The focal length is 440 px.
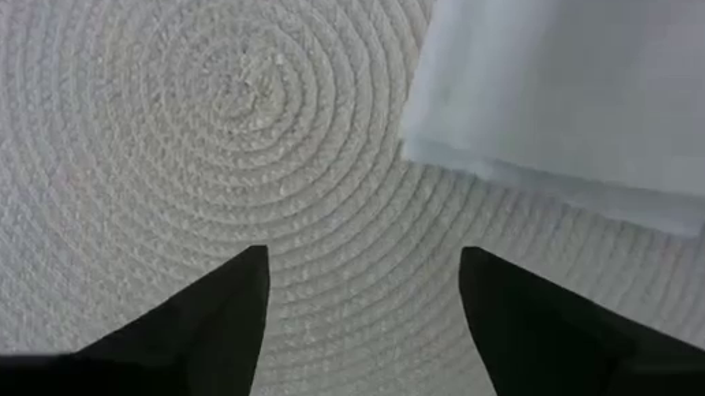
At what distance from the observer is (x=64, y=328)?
149mm

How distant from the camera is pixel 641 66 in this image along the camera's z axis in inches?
6.07

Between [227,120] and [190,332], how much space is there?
95 mm

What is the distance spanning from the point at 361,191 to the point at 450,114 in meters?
0.040

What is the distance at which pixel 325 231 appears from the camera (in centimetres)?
15.2

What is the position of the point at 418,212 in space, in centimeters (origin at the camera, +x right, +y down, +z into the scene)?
(2.3, 0.5, 15.4)

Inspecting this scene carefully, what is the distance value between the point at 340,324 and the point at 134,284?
0.240ft

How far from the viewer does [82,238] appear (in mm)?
146

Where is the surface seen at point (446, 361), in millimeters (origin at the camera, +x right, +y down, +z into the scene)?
(33, 59, 162)

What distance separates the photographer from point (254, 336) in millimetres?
91

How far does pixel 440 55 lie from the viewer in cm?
14.7

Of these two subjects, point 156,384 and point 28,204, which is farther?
point 28,204

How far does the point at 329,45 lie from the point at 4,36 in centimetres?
10.6

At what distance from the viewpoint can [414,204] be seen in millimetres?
154

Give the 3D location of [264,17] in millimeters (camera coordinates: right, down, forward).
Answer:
(-29, -59, 141)

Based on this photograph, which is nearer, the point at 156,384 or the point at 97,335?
the point at 156,384

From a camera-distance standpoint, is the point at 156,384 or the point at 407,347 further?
the point at 407,347

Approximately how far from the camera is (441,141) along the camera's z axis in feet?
0.495

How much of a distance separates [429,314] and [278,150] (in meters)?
0.078

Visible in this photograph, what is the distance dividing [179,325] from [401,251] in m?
0.100

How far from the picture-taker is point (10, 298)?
0.146m
